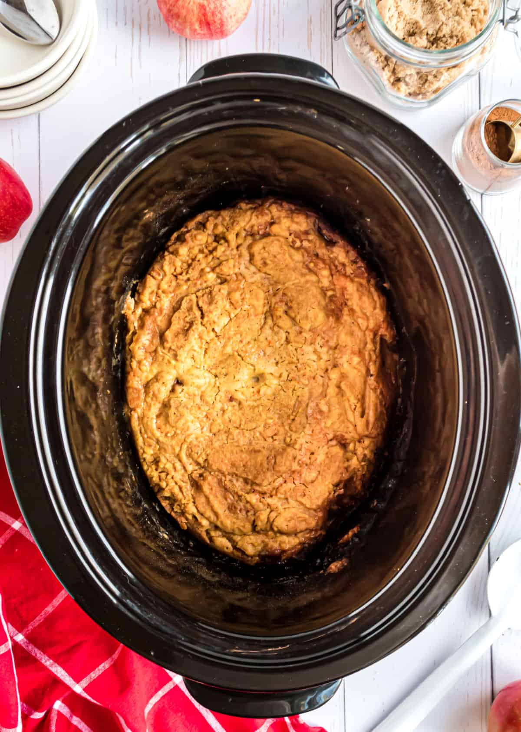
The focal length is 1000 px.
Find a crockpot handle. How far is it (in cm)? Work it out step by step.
Pixel: (260, 700)
Edge pixels: (195, 699), (328, 700)
Apparent size = sqrt((328 - 195)**2 + (700 - 699)**2) = 133 px
Physical size ~ 8.0 cm
Depth = focal length * physical size / apparent size = 1000 * 8.0 / 133 = 60.2 cm
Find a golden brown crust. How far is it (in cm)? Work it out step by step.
Pixel: (256, 376)
Edge pixels: (253, 561), (259, 203)
Apparent size = sqrt((259 - 253)**2 + (561 - 203)**2) = 358 px
Physical size ~ 23.5 cm
Depth = focal length * physical size / apparent size = 1000 * 23.5 / 358 = 65.6 cm
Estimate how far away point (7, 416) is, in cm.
57.1
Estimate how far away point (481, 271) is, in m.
0.581
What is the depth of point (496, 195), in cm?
70.7
